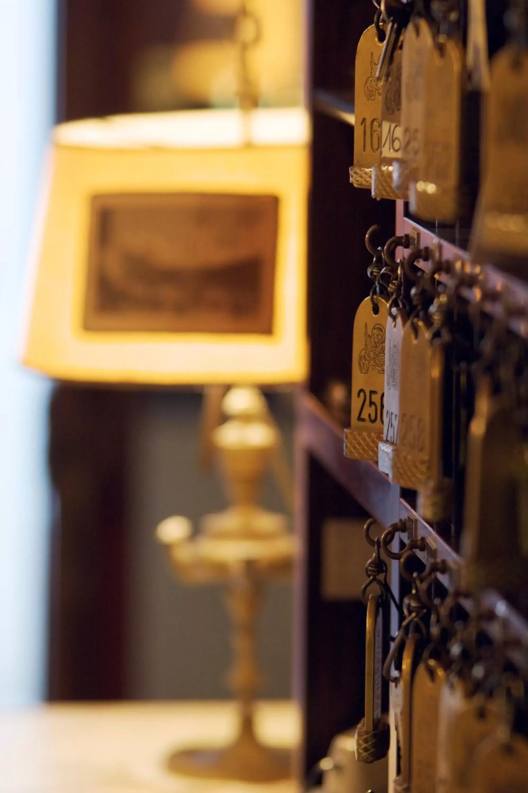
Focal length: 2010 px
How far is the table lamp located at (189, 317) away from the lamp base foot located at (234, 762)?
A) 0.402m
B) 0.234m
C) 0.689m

A

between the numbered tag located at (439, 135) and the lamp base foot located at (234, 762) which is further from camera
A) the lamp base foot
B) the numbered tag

A

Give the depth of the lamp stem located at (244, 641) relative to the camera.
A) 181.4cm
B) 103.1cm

A

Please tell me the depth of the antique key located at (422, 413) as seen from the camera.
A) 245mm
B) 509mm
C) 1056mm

C

